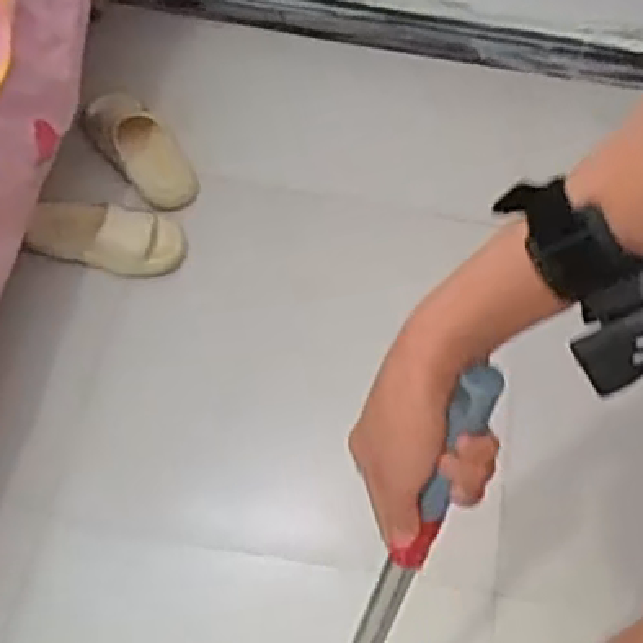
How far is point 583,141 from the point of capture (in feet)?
5.31

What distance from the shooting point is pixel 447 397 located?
44.9cm

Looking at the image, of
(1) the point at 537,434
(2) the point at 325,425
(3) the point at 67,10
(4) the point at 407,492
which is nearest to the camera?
(4) the point at 407,492

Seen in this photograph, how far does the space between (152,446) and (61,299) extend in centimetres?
26.6

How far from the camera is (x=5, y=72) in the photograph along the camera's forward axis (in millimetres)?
1141

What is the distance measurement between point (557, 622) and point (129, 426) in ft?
2.24

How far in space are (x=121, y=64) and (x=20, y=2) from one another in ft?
1.45

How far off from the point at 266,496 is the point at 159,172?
548 millimetres

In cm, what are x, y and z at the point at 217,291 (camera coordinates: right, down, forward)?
(-16.7, -4.9, 152.8)

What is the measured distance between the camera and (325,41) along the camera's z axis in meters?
1.75

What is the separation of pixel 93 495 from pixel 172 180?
1.669 feet

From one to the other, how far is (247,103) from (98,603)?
85.5cm

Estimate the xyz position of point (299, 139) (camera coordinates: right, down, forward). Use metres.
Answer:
(-0.038, -0.314, 1.623)

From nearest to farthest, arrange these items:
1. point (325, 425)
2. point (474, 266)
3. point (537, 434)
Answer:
1. point (474, 266)
2. point (537, 434)
3. point (325, 425)

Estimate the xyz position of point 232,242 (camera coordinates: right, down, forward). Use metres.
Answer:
(-0.144, -0.129, 1.533)

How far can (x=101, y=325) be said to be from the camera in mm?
1477

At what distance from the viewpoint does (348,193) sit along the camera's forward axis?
1.58 metres

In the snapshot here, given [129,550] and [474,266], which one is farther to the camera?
[129,550]

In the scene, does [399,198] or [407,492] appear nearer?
[407,492]

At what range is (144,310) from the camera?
1499 millimetres

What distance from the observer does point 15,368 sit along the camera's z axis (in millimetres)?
1423

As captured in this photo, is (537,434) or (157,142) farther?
(157,142)

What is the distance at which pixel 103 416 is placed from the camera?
1456 millimetres
